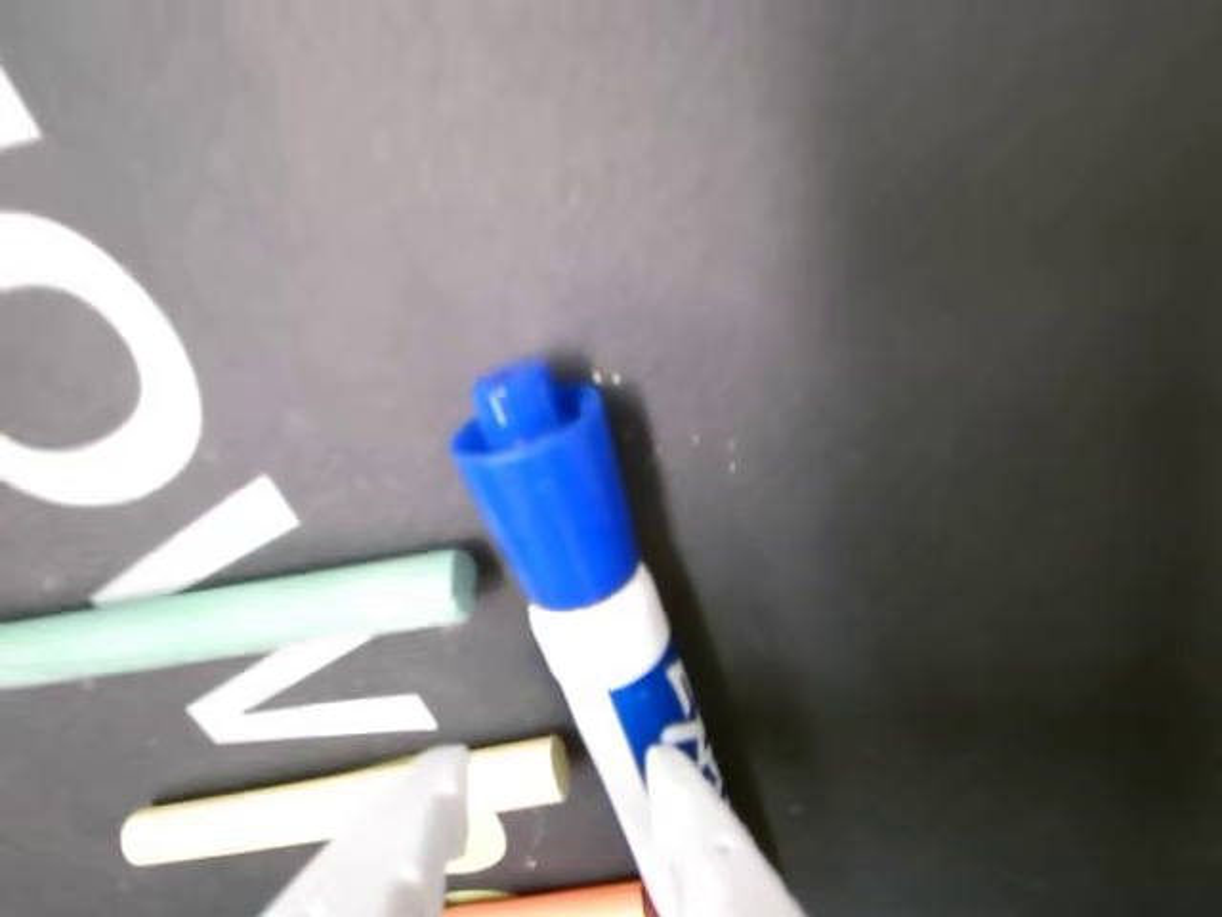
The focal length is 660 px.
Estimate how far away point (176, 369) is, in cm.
8.4
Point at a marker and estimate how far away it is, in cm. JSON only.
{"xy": [537, 453], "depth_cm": 6.8}
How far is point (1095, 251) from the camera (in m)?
0.075
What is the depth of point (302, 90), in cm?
6.9
